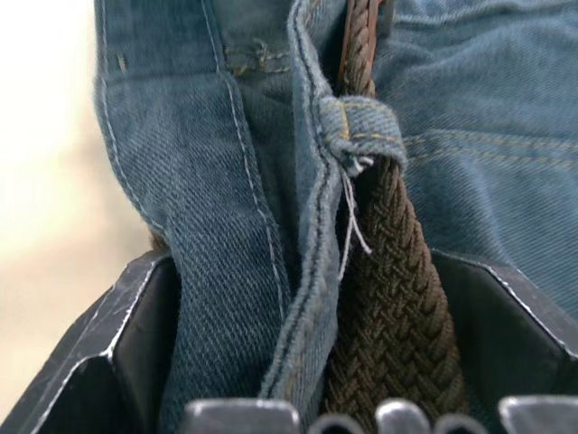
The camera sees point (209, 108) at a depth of 106mm.
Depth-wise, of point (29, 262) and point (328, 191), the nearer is point (328, 191).
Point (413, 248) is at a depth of 74mm.
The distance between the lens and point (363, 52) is 89mm.
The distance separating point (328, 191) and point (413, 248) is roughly 23mm.
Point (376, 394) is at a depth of 70mm.
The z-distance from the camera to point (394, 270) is 75mm.
